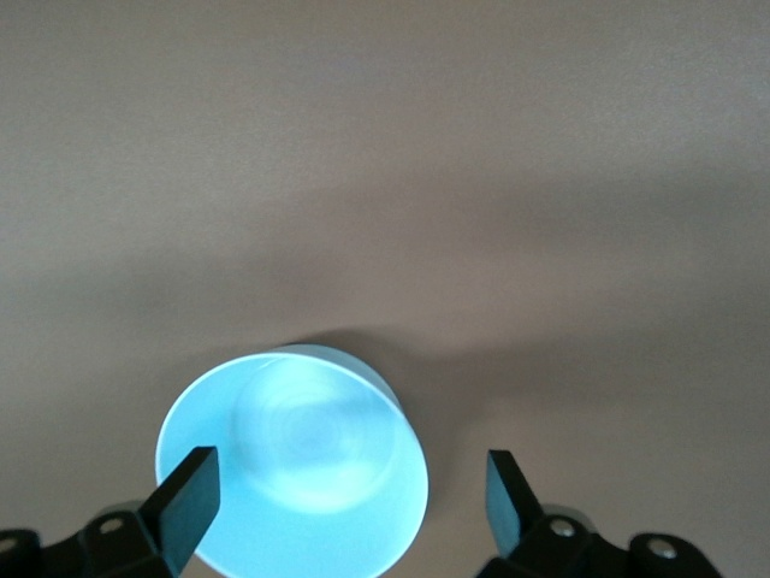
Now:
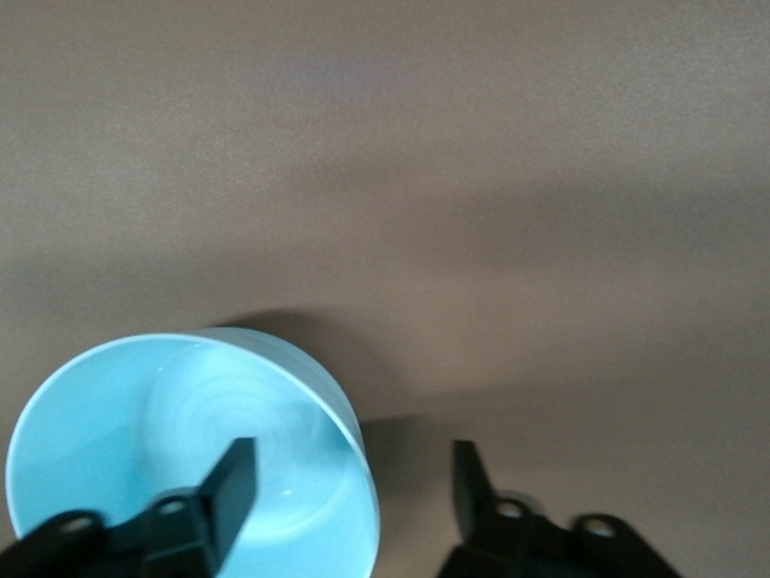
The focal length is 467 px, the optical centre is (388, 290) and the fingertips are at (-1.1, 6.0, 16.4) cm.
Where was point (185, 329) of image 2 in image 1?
[263, 347]
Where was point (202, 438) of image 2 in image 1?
[281, 430]
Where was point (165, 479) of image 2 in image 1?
[253, 464]
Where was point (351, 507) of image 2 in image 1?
[402, 473]
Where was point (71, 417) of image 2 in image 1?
[192, 420]
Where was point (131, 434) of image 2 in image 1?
[228, 431]
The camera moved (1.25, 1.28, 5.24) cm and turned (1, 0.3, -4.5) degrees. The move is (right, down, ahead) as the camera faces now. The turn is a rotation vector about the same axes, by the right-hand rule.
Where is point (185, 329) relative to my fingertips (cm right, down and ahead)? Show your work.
Same point in image 1: (263, 347)
Lens distortion: small
Corrected for the turn = (263, 347) rotated by (-1, -0.3, 4.5) degrees = (256, 345)
Shift in x = 256 − 185 = 71 px
Pixels from centre = 256 − 388 = -132 px
Depth = (focal length × move right − pixels from centre × move ahead) / shift = (467 × 1.25 − (-132) × 5.24) / 71 = (583.75 − (-691.68)) / 71 = 1275.43 / 71 = 18.0 cm
Right of the camera = (x − centre x) × depth / focal length = (185 − 388) × 18.0 / 467 = -7.8 cm
Down from the camera = (y − centre y) × depth / focal length = (329 − 290) × 18.0 / 467 = 1.5 cm
Offset = (right, down, depth) − fingertips = (-7.8, 1.5, 18.0) − (-1.1, 6.0, 16.4) = (-6.7, -4.5, 1.6) cm
If I closed now, would that point be between the fingertips? no
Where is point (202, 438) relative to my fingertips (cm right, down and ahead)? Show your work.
Same point in image 1: (281, 430)
Lens distortion: small
Corrected for the turn = (281, 430) rotated by (-1, -0.3, 4.5) degrees = (267, 430)
Shift in x = 267 − 202 = 65 px
Pixels from centre = 267 − 388 = -121 px
Depth = (focal length × move right − pixels from centre × move ahead) / shift = (467 × 1.25 − (-121) × 5.24) / 65 = (583.75 − (-634.04)) / 65 = 1217.79 / 65 = 18.7 cm
Right of the camera = (x − centre x) × depth / focal length = (202 − 388) × 18.7 / 467 = -7.4 cm
Down from the camera = (y − centre y) × depth / focal length = (438 − 290) × 18.7 / 467 = 5.9 cm
Offset = (right, down, depth) − fingertips = (-7.4, 5.9, 18.7) − (-1.1, 6.0, 16.4) = (-6.3, -0.1, 2.3) cm
If I closed now, would that point be between the fingertips? no
